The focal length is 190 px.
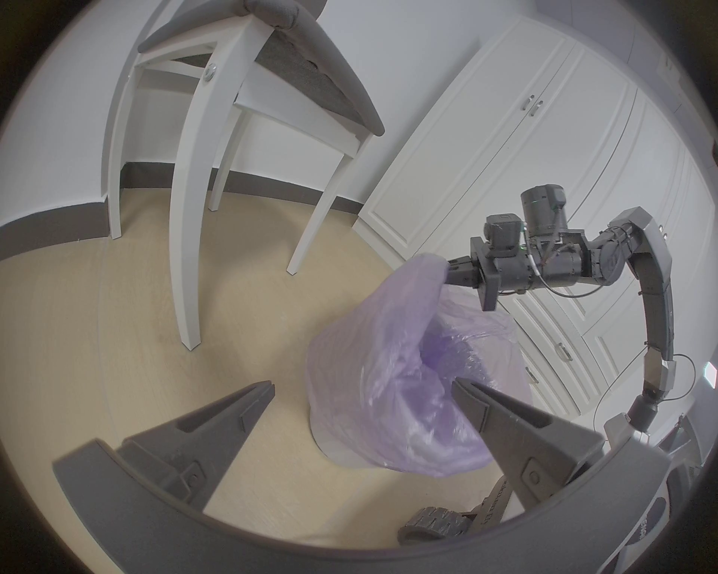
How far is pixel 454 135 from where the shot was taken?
685 mm

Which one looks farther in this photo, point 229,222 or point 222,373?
point 229,222

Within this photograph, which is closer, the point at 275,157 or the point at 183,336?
the point at 183,336

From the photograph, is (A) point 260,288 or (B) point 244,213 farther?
(B) point 244,213

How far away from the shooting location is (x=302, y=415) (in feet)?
0.98

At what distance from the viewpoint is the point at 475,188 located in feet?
2.28

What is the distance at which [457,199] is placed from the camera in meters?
0.75

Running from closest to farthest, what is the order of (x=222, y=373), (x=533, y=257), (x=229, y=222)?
(x=533, y=257) < (x=222, y=373) < (x=229, y=222)

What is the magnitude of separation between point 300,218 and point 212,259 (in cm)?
50.1

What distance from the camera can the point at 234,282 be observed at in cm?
41.3

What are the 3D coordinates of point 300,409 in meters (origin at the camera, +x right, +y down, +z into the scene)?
(-0.105, 0.217, 0.305)

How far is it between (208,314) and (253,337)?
0.340 ft

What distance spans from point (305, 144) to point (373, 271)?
0.66 metres

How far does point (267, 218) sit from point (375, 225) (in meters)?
0.55

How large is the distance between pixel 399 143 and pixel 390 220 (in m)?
0.61

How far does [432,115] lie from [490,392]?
113.9 cm

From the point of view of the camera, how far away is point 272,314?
41.8 centimetres

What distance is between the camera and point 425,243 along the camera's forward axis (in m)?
0.87

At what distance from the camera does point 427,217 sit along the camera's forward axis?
2.763 feet

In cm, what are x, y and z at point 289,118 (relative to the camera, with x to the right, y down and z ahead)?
(-7.3, -17.8, 15.6)

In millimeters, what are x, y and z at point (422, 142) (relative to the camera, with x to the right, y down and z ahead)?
(305, -705, 780)

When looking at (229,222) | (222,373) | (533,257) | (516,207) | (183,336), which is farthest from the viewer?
(516,207)

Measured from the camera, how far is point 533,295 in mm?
617
